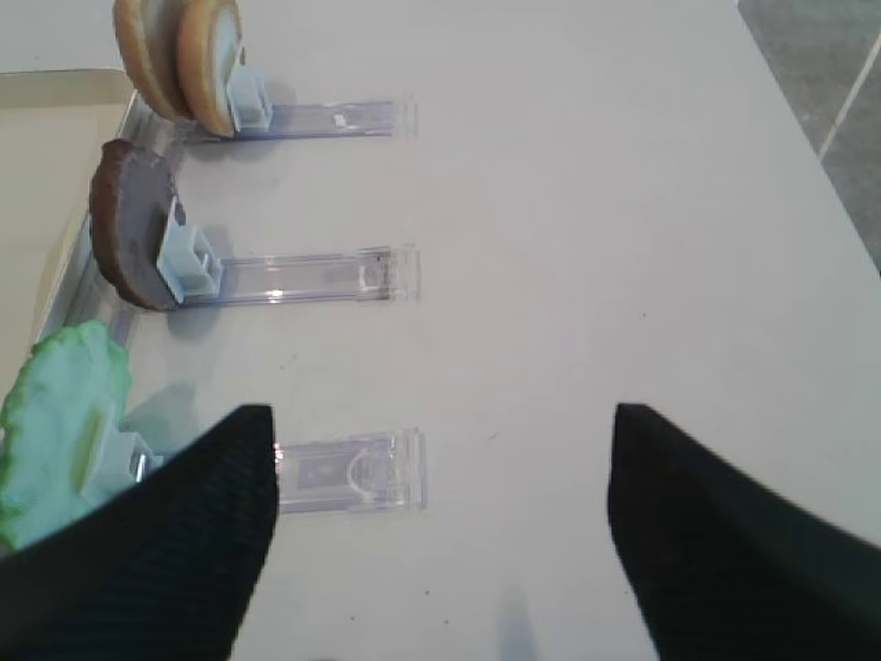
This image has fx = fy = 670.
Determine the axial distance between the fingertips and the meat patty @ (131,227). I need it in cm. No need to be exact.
23 cm along the approach axis.
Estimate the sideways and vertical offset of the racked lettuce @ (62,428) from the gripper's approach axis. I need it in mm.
Aligning the claw with the racked lettuce @ (62,428) in the gripper frame takes 152 mm to the left and 76 mm down.
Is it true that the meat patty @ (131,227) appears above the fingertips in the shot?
Yes.
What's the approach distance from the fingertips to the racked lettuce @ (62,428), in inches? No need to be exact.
5 in forward.
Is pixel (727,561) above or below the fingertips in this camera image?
In the camera image, pixel (727,561) is below the fingertips.
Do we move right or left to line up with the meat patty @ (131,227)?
Pretty sure it's left.
